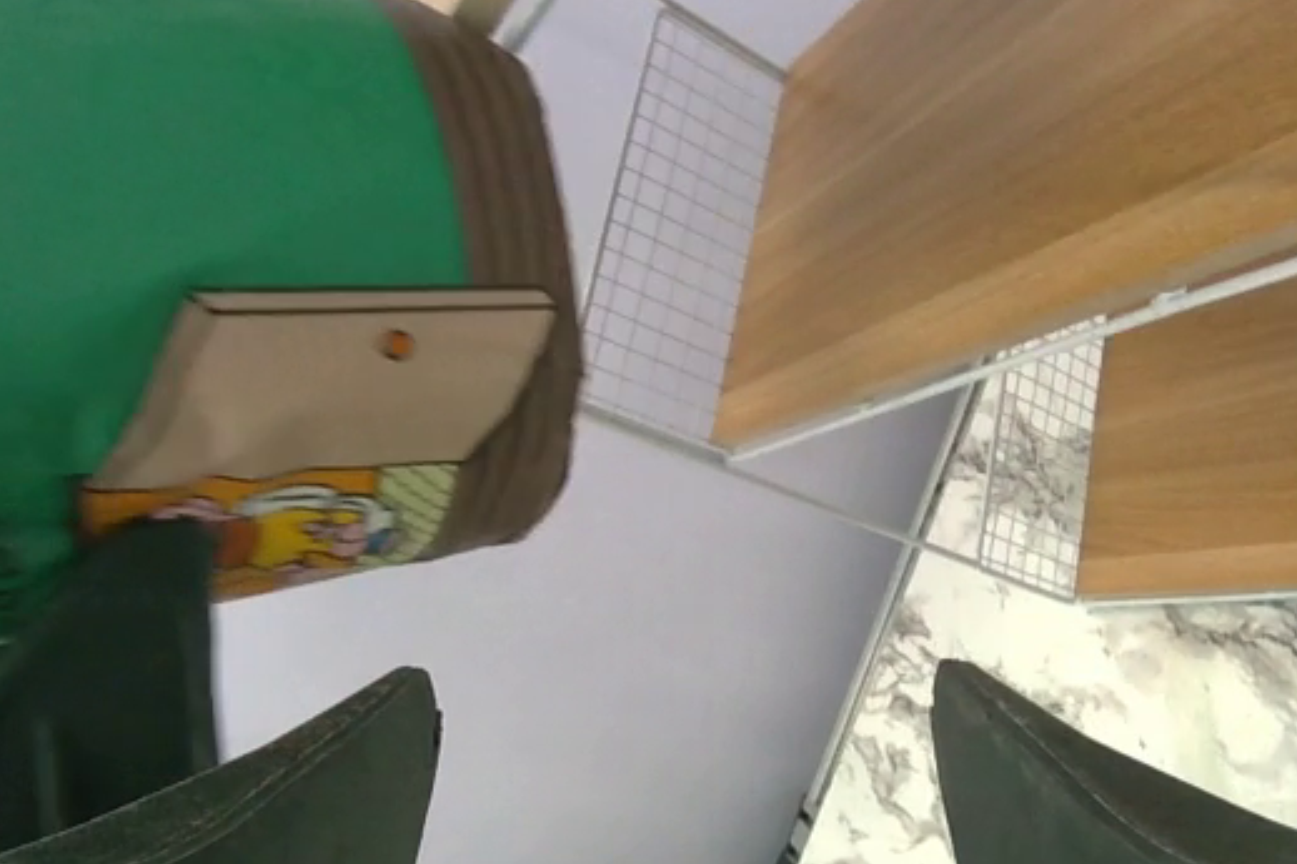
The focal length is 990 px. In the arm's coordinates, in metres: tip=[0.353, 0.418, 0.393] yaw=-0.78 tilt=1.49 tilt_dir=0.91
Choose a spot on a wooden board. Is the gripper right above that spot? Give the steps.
Wooden board: at (1027, 138)
Going straight down, the gripper lands at: (1174, 809)
Error right in the image ~ 0.016 m (measured in the arm's xy plane; from this camera angle, the point appears left of the landing spot)
Error up in the image ~ 0.196 m
Image right, in the arm's axes = (cos(yaw), sin(yaw)) = (cos(-0.78), sin(-0.78)) = (0.711, -0.703)
Image up, in the arm's axes = (-sin(yaw), cos(yaw)) = (0.703, 0.711)
Move = error right * image right + error up * image up = 0.016 * (0.711, -0.703) + 0.196 * (0.703, 0.711) = (0.149, 0.128) m
Target = tip + move = (0.353, 0.418) + (0.149, 0.128) = (0.502, 0.546) m
Distance to move = sqrt(0.149**2 + 0.128**2) = 0.196 m
Lined up (within 0.02 m)? 0.196 >= 0.02, so no
